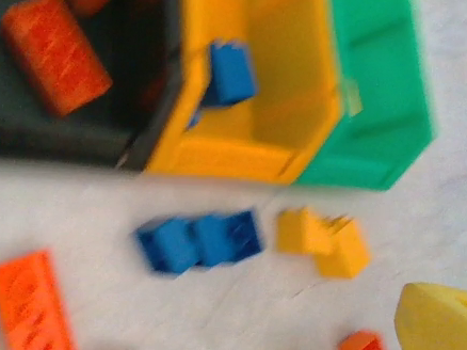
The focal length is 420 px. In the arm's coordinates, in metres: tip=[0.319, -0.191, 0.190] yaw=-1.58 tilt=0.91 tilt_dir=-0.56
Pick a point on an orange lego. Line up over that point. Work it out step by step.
Orange lego: at (23, 283)
Spot straight below the gripper: (18, 287)
Gap right in the picture: about 0.003 m
Gap up in the picture: about 0.002 m
Picture right, in the arm's axes = (cos(yaw), sin(yaw)) = (cos(-1.58), sin(-1.58)) = (-0.009, -1.000)
Picture up, in the arm's axes = (-sin(yaw), cos(yaw)) = (1.000, -0.009)
Move = gap right * picture right + gap up * picture up = 0.003 * (-0.009, -1.000) + 0.002 * (1.000, -0.009) = (0.002, -0.003) m
Goal = tip + move = (0.319, -0.191) + (0.002, -0.003) = (0.321, -0.194) m
Distance to move = sqrt(0.002^2 + (-0.003)^2) = 0.004 m
Lined up already (within 0.02 m)? 0.004 < 0.02, so yes
